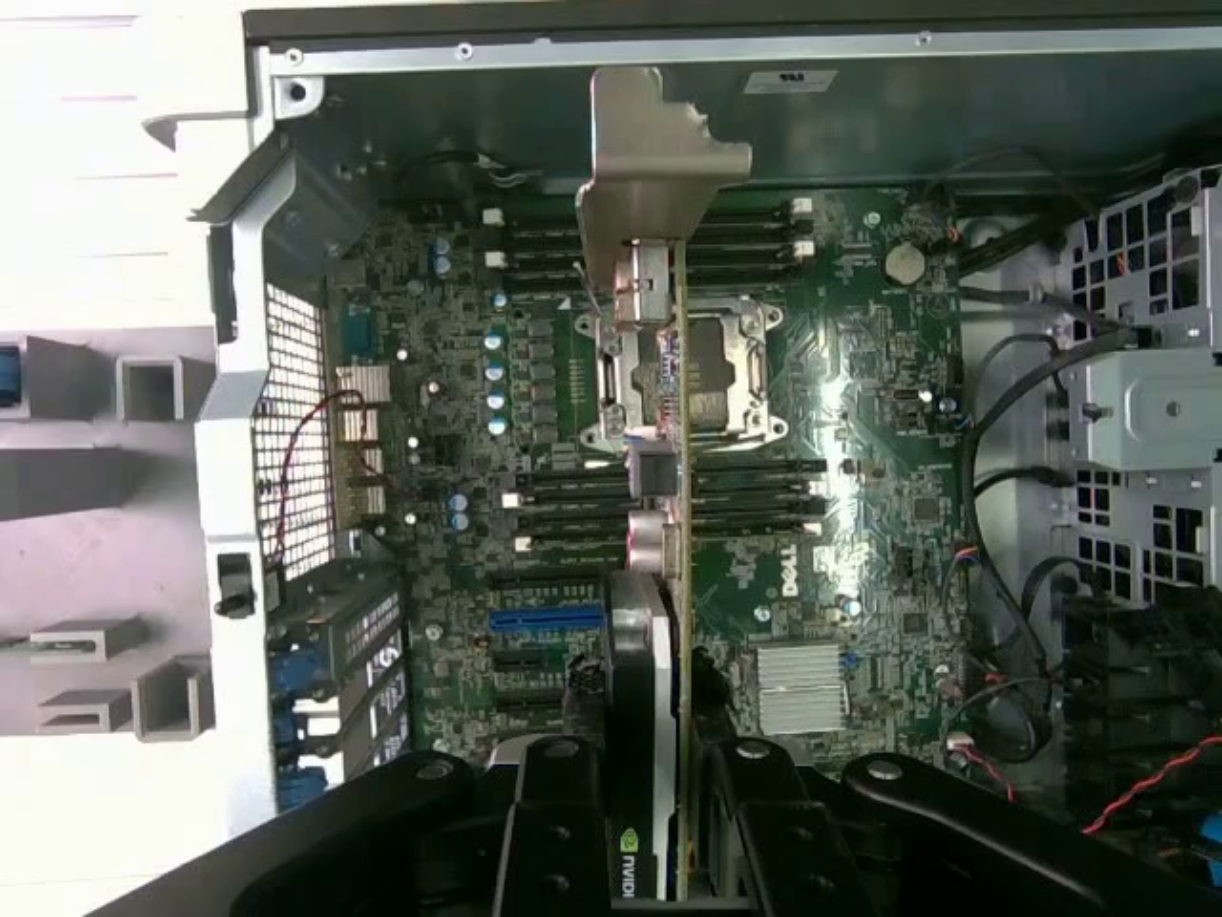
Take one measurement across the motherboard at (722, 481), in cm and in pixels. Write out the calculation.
Actual size ~ 30.1 cm
Edges: (338, 490), (953, 477)
Size in the image = sqrt((953 - 338)**2 + (490 - 477)**2) = 615 px
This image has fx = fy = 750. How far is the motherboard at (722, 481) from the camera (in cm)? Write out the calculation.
Depth = focal length * actual size / size in the image = 750 * 30.1 / 615 = 36.7 cm
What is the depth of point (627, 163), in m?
0.12
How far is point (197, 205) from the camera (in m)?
0.22
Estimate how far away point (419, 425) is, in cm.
36.9
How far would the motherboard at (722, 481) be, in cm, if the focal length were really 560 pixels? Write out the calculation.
Depth = focal length * actual size / size in the image = 560 * 30.1 / 615 = 27.4 cm
